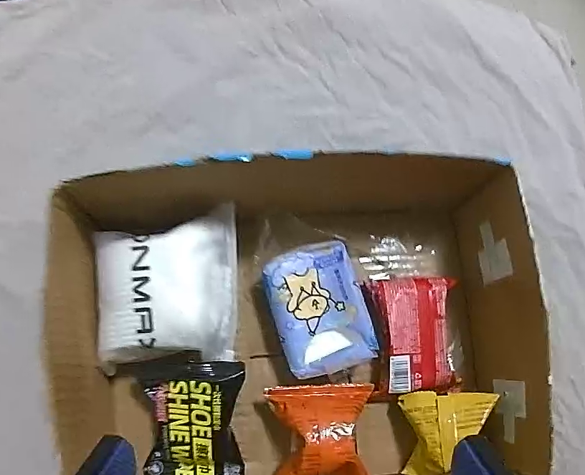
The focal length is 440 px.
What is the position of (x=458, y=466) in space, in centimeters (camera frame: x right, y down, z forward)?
(4.8, 6.3, 10.5)

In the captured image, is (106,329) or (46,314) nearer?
(46,314)

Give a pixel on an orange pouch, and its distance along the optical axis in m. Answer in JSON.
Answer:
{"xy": [316, 445], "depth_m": 0.295}

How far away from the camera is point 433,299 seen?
35.0 cm

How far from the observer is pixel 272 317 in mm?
366

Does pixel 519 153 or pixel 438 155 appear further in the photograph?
pixel 519 153

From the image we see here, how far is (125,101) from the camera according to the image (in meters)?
0.424

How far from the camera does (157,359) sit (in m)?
0.319

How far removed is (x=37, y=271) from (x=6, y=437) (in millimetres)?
159

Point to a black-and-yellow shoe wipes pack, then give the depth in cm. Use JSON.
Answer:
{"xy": [194, 441], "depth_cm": 30.6}

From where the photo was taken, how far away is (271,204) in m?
0.357

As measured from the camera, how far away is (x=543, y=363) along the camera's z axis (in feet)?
0.913

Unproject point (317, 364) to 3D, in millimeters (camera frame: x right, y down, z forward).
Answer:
(20, 98, 332)

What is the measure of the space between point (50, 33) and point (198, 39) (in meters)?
0.192

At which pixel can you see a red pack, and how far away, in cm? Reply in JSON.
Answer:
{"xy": [413, 330], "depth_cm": 34.4}

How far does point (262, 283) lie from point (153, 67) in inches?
10.57

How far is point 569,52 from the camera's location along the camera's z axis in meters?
0.547

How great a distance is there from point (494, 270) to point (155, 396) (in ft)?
0.964

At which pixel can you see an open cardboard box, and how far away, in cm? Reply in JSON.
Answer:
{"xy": [502, 273], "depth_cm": 33.4}

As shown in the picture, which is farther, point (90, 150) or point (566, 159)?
point (566, 159)

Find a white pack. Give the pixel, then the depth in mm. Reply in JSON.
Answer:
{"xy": [165, 287], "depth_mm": 305}

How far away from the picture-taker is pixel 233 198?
1.102 feet

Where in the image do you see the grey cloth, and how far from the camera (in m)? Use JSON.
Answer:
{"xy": [216, 65], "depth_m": 0.446}
